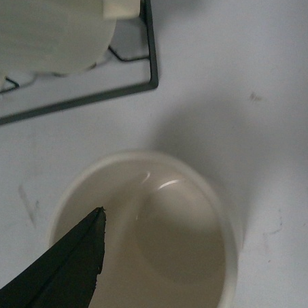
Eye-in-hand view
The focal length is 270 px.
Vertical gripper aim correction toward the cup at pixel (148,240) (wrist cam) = Down
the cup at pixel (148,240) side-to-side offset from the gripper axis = Left 3.4 cm
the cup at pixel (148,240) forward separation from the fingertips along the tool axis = 6.8 cm
